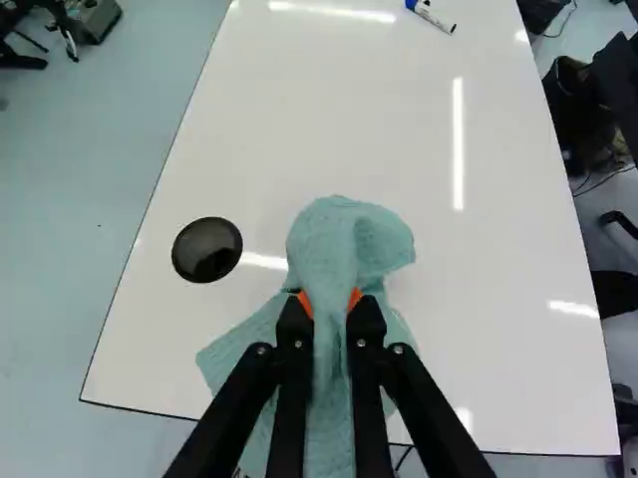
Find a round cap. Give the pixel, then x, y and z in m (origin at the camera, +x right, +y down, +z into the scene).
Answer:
[206, 249], at (-0.156, 0.001, 0.305)

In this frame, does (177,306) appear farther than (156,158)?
No

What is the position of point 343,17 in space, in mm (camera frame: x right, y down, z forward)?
(29, -451, 456)

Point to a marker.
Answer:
[431, 16]

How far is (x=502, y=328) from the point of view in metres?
0.28

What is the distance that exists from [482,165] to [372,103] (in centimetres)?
20.1

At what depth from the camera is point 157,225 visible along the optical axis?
12.47 inches

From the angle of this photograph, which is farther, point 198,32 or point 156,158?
point 198,32

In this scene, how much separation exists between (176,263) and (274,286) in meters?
0.13

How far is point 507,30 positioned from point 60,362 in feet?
5.87

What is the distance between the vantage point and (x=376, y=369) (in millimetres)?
114

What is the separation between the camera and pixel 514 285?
0.30m

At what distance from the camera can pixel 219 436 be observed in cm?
8.6

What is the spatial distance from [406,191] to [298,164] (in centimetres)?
16.1

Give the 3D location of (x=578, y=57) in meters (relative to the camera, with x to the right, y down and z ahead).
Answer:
(1.786, -1.366, 1.594)

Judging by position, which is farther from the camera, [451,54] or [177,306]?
[451,54]

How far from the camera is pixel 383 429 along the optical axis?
8.8 centimetres

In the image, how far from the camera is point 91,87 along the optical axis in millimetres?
1394

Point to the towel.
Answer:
(349, 234)

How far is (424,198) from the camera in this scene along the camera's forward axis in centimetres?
33.7
